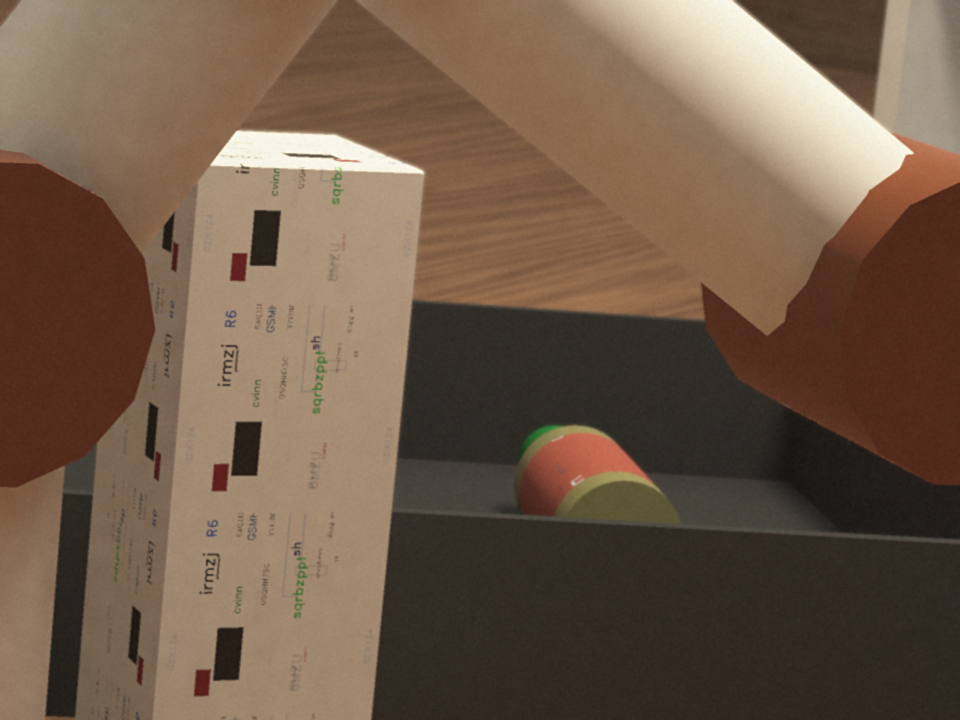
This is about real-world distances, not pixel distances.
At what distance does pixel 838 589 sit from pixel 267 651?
0.229 m

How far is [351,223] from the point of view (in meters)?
0.961

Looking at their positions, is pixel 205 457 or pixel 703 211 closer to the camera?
pixel 703 211

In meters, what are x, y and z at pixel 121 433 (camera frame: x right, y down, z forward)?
(-0.108, 0.022, 0.997)

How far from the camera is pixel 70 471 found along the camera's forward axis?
140.2 centimetres

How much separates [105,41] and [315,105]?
1.991 meters

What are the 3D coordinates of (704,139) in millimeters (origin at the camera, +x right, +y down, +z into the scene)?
(57, -56, 845)

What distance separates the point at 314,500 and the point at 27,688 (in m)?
0.150

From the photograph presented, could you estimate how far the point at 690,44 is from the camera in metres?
0.843

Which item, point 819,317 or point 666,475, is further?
point 666,475

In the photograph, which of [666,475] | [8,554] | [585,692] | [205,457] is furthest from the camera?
[666,475]

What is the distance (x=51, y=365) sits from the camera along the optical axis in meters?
0.810

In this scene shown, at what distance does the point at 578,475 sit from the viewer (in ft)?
4.231

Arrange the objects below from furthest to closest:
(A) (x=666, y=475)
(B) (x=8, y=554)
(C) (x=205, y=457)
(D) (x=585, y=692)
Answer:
(A) (x=666, y=475), (D) (x=585, y=692), (C) (x=205, y=457), (B) (x=8, y=554)

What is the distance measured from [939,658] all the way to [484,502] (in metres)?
0.336

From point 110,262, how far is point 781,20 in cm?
287.5

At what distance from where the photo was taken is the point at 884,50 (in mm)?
2166

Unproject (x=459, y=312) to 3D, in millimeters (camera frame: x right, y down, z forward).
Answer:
(-9, -21, 1481)

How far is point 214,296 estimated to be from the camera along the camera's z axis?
3.112 feet

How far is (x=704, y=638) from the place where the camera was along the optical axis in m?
1.111

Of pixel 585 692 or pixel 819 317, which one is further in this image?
pixel 585 692

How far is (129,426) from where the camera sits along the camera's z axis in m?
0.990

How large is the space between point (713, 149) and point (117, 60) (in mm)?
154
